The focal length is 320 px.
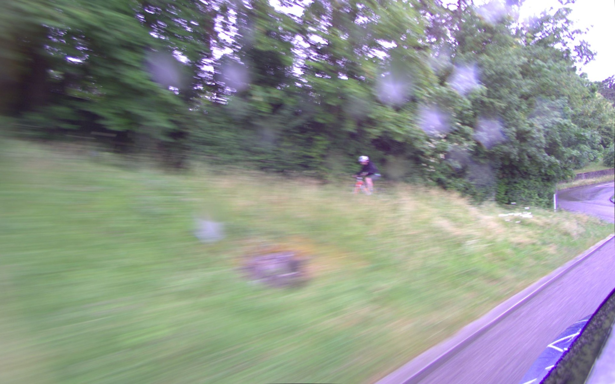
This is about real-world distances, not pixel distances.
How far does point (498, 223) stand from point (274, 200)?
5208mm

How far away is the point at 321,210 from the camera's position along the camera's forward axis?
23.2ft

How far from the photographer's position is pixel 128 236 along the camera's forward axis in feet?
14.0

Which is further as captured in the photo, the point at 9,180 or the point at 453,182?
the point at 453,182

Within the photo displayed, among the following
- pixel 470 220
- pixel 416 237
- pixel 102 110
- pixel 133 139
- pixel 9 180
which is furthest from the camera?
pixel 133 139

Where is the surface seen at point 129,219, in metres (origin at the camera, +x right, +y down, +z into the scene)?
(-2.51, 0.44, 4.59)

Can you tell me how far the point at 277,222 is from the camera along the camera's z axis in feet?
20.0

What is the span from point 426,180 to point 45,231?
13.9m

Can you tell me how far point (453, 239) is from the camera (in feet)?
20.6

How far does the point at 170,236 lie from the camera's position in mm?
4561

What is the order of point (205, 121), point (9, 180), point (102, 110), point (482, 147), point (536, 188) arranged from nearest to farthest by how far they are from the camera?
point (9, 180) → point (102, 110) → point (205, 121) → point (482, 147) → point (536, 188)

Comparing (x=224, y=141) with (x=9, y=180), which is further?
(x=224, y=141)

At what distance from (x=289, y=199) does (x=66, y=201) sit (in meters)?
3.88

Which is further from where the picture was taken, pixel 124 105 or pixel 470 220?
pixel 124 105

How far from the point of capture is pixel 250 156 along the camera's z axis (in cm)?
1020

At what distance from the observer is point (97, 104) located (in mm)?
8670

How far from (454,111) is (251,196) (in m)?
10.9

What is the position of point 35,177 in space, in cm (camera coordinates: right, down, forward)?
(-392, -15, 465)

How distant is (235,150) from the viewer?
396 inches

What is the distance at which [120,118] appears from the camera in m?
9.14

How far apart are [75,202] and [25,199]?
1.84 feet

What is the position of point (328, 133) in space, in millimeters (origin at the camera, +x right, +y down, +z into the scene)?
(949, -2031, 12148)

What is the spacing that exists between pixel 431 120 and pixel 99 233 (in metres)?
13.6
